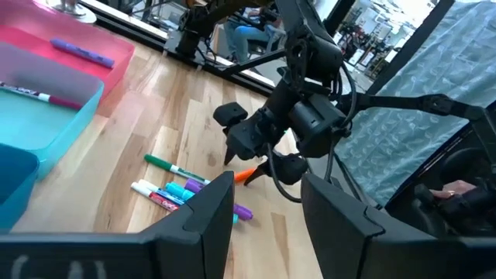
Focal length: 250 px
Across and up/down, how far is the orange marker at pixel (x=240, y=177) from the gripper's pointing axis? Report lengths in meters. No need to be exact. Move 0.03 meters left and 0.17 meters down.
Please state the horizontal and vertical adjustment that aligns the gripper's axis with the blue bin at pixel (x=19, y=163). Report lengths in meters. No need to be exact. It's 0.25 meters left and 0.05 meters down.
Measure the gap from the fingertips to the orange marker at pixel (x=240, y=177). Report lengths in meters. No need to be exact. Estimated at 0.38 meters.
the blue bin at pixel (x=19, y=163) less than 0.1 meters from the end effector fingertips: no
